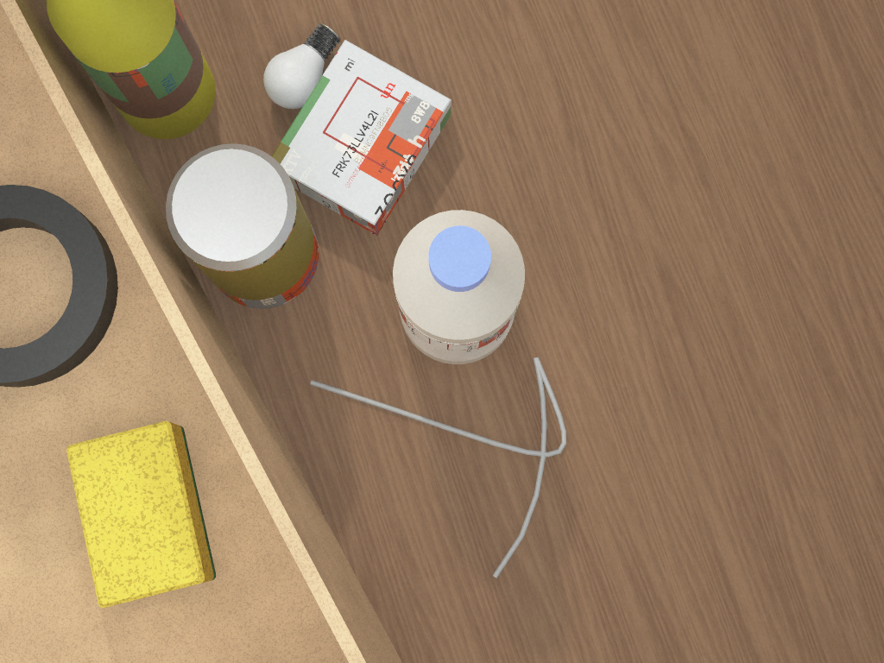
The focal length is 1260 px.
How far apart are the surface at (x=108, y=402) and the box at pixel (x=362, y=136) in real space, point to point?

Around 0.215m.

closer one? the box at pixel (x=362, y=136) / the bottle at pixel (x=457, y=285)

The bottle.

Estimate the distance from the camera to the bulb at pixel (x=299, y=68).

Around 0.738m.

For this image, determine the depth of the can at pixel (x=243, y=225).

Around 0.632m.

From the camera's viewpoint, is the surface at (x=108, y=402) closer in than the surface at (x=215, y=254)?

No.

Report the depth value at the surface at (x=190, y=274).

Around 0.723m.

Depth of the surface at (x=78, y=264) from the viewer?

Around 0.727m.

